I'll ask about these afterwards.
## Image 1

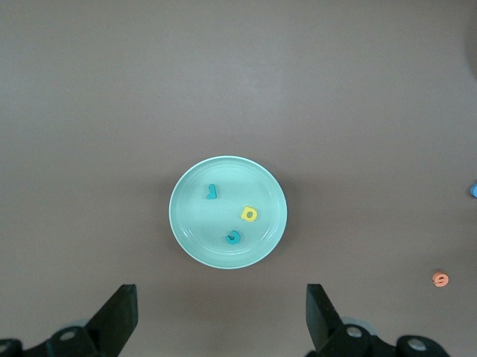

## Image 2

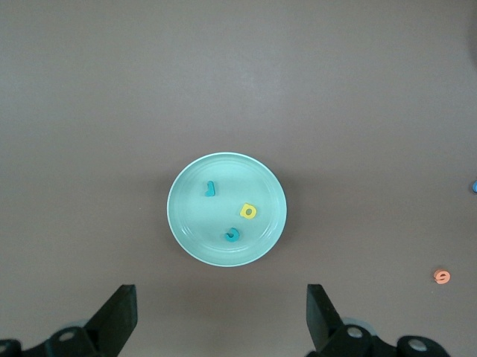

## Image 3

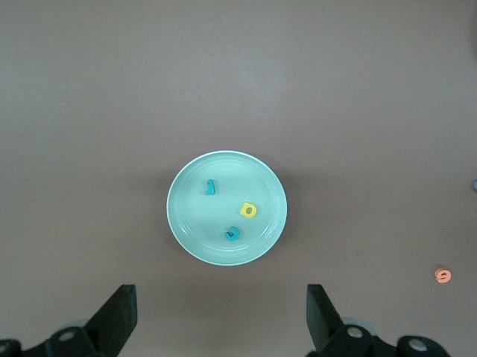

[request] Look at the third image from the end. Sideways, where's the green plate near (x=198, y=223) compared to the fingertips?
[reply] Left 64 mm
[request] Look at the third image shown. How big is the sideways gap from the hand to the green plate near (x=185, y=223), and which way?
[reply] Left 84 mm
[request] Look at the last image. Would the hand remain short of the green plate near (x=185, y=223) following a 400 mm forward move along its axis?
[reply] No
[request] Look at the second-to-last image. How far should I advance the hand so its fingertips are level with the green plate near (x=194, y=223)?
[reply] 334 mm
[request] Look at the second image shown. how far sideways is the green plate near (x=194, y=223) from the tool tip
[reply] Left 71 mm
